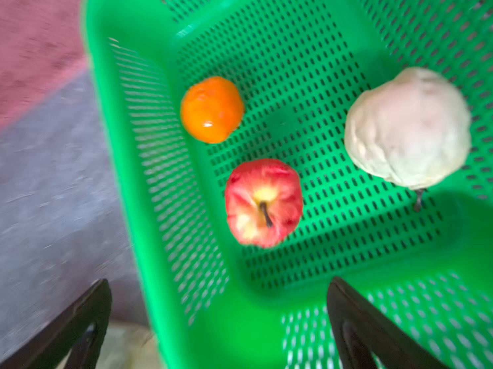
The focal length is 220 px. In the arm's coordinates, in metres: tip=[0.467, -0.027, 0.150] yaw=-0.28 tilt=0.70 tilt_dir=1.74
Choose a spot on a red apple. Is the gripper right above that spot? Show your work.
Red apple: at (264, 199)
Spot straight below the gripper: (261, 241)
Gap right in the picture ≈ 0.013 m
Gap up in the picture ≈ 0.038 m
Picture right, in the arm's axes = (cos(yaw), sin(yaw)) = (cos(-0.28), sin(-0.28)) = (0.961, -0.276)
Picture up, in the arm's axes = (-sin(yaw), cos(yaw)) = (0.276, 0.961)
Move = gap right × picture right + gap up × picture up = 0.013 × (0.961, -0.276) + 0.038 × (0.276, 0.961) = (0.023, 0.033) m
Target = tip + move = (0.467, -0.027) + (0.023, 0.033) = (0.490, 0.006) m
Distance to move = √(0.023² + 0.033²) = 0.040 m
Lined up (within 0.02 m)? 0.040 ≥ 0.02, so no
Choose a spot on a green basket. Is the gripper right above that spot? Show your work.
Green basket: at (308, 38)
Spot straight below the gripper: (261, 241)
Gap right in the picture ≈ 0.057 m
Gap up in the picture ≈ 0.193 m
Picture right, in the arm's axes = (cos(yaw), sin(yaw)) = (cos(-0.28), sin(-0.28)) = (0.961, -0.276)
Picture up, in the arm's axes = (-sin(yaw), cos(yaw)) = (0.276, 0.961)
Move = gap right × picture right + gap up × picture up = 0.057 × (0.961, -0.276) + 0.193 × (0.276, 0.961) = (0.108, 0.170) m
Target = tip + move = (0.467, -0.027) + (0.108, 0.170) = (0.575, 0.143) m
Distance to move = √(0.108² + 0.170²) = 0.201 m
Lined up (within 0.02 m)? 0.201 ≥ 0.02, so no
